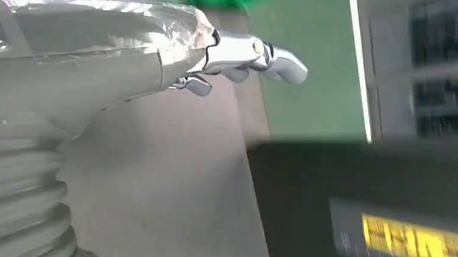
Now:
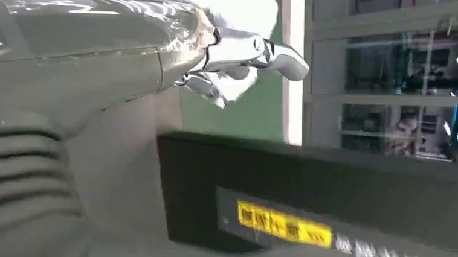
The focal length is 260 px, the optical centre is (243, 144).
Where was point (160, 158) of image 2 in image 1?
[252, 174]
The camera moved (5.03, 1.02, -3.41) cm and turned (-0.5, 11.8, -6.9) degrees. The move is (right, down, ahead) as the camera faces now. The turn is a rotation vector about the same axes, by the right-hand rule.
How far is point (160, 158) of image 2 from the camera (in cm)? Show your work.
Same point in image 1: (252, 174)
Lens distortion: small
With the camera's turn undone = (252, 174) rotated by (0.5, -11.8, 6.9) degrees = (195, 170)
Parallax in x = 195 - 160 = 35 px
Pixels from centre = 195 - 243 = -48 px
Depth = (focal length · move right - pixels from centre · move ahead) / parallax = (260 · 5.03 - (-48) · (-3.41)) / 35 = (1307.8 - 163.68) / 35 = 1144.12 / 35 = 32.7 cm
